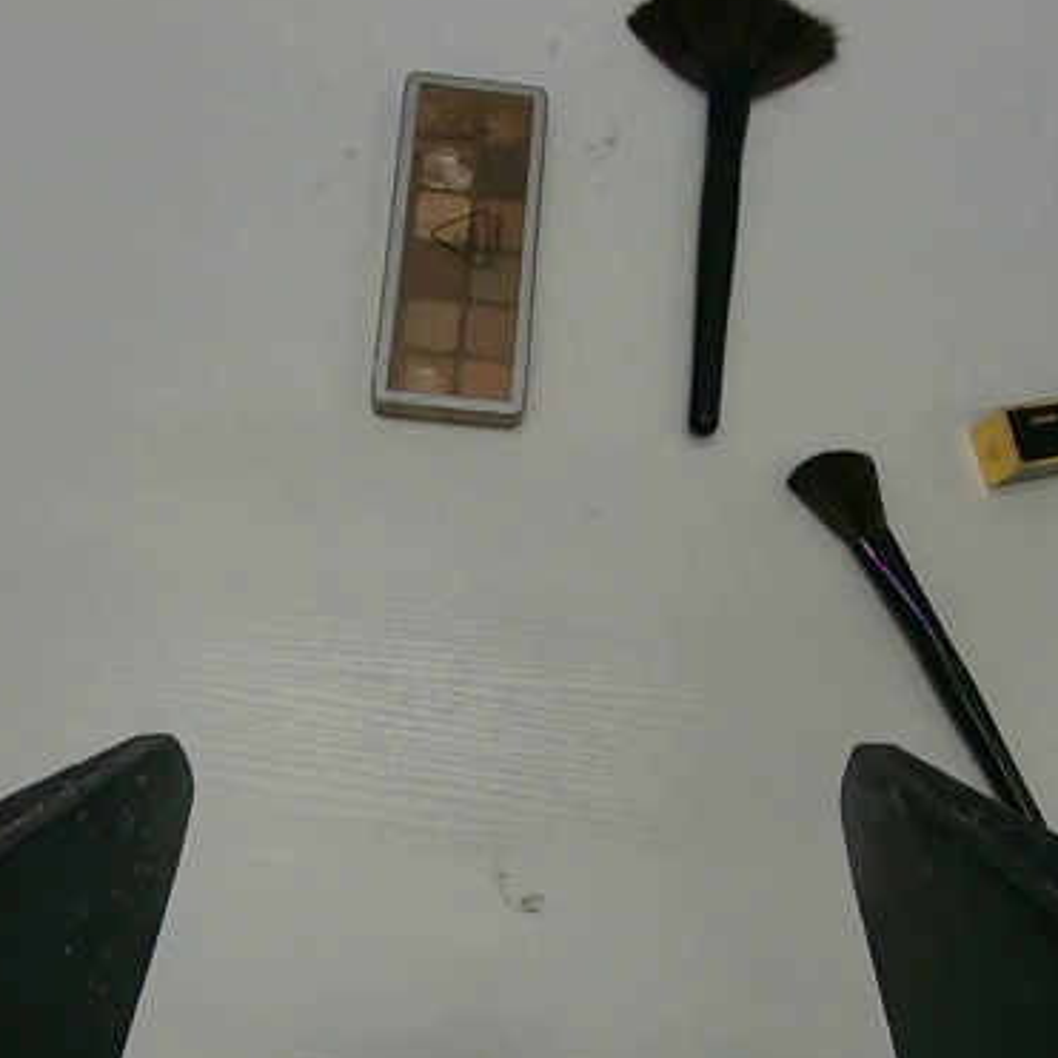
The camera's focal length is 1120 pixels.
1. Is it false or true that the black fan-shaped bristle brush at (728,32) lies on the side of the palette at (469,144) opposite the left?
true
2. If a zoomed-in crop is centered on the palette and I want it on the black fan-shaped bristle brush at (728,32) instead, which way do I slide the crop, left or right?
right
